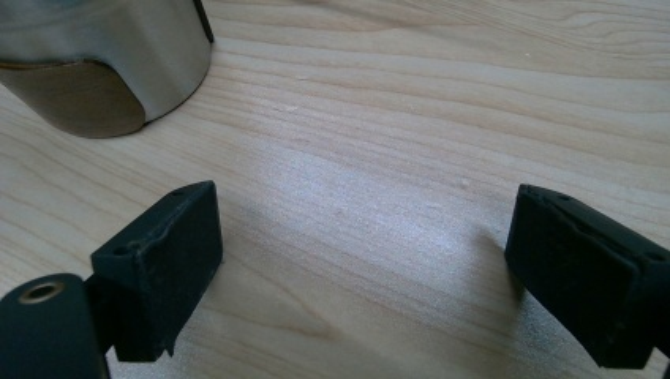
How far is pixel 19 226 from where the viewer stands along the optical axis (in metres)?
0.104

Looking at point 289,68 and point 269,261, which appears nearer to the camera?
point 269,261

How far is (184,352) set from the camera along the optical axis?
0.289 feet

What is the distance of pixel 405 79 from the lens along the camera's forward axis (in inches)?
5.14

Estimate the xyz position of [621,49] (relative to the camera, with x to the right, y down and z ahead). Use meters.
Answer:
(0.116, -0.056, 0.138)

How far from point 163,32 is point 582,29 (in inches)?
6.39

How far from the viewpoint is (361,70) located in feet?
0.435

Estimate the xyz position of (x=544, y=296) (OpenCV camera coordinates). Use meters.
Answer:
(0.047, 0.024, 0.077)

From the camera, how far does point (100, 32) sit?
9.0cm

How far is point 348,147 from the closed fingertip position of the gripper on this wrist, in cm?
2.1

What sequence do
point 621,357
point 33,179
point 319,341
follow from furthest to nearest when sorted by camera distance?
point 33,179 → point 319,341 → point 621,357

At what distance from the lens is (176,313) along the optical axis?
6.5cm

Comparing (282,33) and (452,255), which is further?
(282,33)

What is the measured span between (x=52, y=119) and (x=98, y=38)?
0.039 meters

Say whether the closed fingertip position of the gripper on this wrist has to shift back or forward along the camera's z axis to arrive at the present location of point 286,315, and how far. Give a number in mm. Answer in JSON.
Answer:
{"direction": "back", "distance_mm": 20}

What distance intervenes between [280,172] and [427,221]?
49mm

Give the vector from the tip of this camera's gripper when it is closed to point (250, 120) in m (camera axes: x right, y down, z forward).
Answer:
(-0.039, -0.031, 0.009)

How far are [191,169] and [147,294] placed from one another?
63 millimetres

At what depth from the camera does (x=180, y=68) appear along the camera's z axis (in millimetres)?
116

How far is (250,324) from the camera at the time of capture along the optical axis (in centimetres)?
9.1

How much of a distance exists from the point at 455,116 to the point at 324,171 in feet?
0.170

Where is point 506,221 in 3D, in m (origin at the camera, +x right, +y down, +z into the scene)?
(0.052, 0.010, 0.104)

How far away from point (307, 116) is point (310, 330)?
7.1 cm

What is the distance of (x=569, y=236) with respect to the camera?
0.224 feet

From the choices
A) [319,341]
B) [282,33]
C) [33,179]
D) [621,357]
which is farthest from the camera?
[282,33]

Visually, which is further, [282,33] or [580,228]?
[282,33]

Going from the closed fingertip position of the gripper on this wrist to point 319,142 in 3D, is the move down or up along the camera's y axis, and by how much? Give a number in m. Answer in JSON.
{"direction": "up", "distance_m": 0.022}
